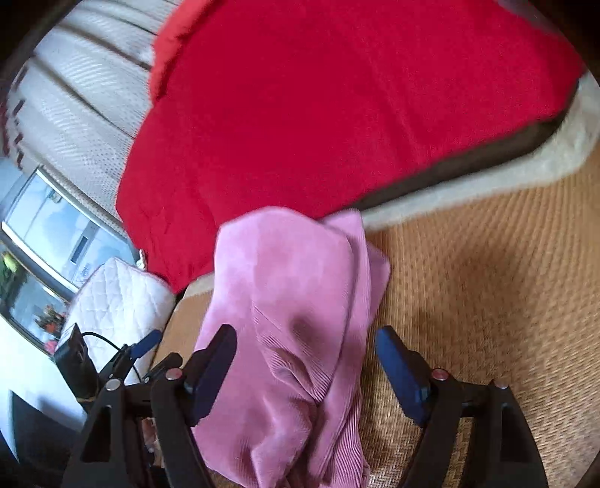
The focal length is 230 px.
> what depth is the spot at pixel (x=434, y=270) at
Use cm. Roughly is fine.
20 centimeters.
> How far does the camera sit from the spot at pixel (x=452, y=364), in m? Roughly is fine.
0.14 meters.
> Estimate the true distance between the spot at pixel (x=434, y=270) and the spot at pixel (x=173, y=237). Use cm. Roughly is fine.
70 centimeters.
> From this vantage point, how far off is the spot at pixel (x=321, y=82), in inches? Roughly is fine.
11 inches.
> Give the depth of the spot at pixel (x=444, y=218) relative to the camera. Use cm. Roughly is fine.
21 centimeters.
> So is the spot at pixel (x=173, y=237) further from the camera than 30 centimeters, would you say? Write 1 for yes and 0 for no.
1
